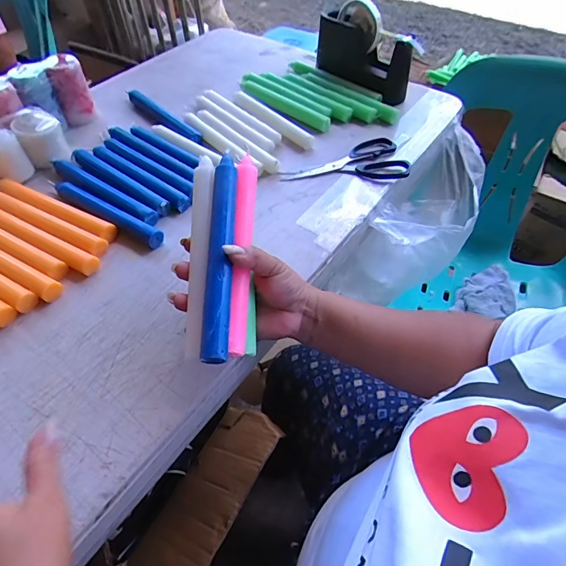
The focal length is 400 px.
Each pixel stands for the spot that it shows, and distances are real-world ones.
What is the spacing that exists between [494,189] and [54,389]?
2.859ft

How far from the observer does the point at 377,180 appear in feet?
1.861

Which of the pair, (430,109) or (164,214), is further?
(430,109)

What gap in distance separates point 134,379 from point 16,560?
0.594 ft

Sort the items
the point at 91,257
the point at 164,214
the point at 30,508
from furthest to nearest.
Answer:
the point at 164,214 > the point at 91,257 > the point at 30,508

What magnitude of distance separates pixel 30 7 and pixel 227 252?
1.232 m

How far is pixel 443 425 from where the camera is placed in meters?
0.262

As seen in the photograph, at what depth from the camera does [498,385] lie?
0.855 ft

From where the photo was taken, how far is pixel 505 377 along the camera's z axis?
0.264 m

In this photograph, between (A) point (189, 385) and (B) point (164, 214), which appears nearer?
(A) point (189, 385)

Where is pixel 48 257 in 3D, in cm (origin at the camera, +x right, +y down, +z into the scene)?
(-26.8, -2.9, 46.4)

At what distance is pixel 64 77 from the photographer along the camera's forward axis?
0.619m

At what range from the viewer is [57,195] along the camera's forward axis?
1.777 feet

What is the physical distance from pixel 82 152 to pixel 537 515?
0.655 m

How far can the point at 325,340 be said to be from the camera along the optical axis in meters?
0.399

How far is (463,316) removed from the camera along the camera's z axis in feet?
1.319

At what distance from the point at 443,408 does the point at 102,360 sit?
313 millimetres

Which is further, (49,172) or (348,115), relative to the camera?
(348,115)

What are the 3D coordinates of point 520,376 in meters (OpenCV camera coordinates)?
(0.152, 0.060, 0.259)

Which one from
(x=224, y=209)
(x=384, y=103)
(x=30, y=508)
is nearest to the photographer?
(x=30, y=508)

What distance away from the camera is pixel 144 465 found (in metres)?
0.345

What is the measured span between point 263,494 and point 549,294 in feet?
2.541

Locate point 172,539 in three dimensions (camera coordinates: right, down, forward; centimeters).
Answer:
(-14.0, 32.4, 51.6)
